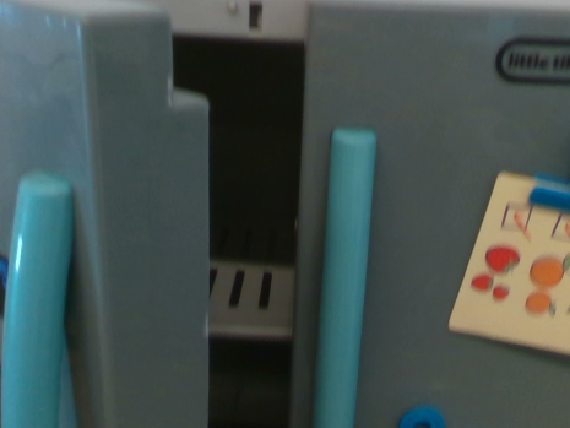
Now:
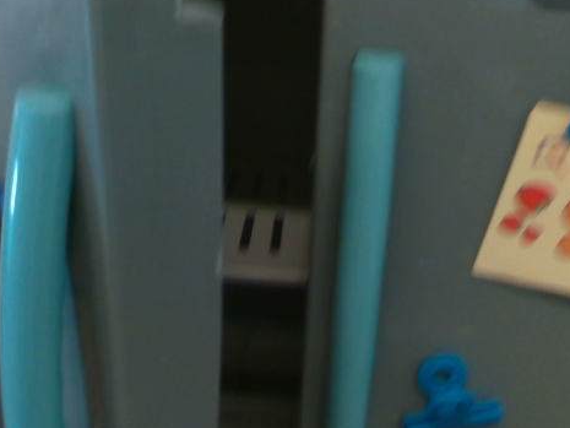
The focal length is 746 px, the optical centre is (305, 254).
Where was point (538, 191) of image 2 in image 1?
[506, 253]
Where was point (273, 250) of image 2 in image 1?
[262, 304]
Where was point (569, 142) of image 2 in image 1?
[530, 208]
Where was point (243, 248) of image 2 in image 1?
[233, 303]
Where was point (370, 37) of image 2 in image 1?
[346, 113]
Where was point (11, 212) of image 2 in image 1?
[14, 286]
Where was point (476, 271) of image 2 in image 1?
[451, 326]
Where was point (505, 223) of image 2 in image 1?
[476, 282]
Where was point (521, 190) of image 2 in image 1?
[490, 251]
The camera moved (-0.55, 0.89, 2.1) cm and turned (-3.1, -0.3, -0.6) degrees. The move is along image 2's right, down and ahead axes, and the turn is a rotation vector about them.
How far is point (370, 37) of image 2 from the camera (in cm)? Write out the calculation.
Match in image 1: (346, 113)
Lens distortion: small
Without the rotation = (346, 113) rotated by (3.1, 0.3, 0.6) degrees = (352, 71)
Parallax in y = 71 − 37 = 34 px
Pixels from centre = 71 − 254 = -183 px
Depth = (focal length × move down − pixels from centre × move ahead) ÷ parallax = (746 × 0.89 − (-183) × 2.1) ÷ 34 = (663.94 − (-384.3)) ÷ 34 = 1048.24 ÷ 34 = 30.8 cm
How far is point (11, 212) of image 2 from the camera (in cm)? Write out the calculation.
Match in image 1: (14, 286)
Lens distortion: small
Without the rotation = (14, 286) rotated by (3.1, 0.3, 0.6) degrees = (19, 243)
Parallax in y = 243 − 212 = 31 px
Pixels from centre = 243 − 254 = -11 px
Depth = (focal length × move down − pixels from centre × move ahead) ÷ parallax = (746 × 0.89 − (-11) × 2.1) ÷ 31 = (663.94 − (-23.1)) ÷ 31 = 687.04 ÷ 31 = 22.2 cm
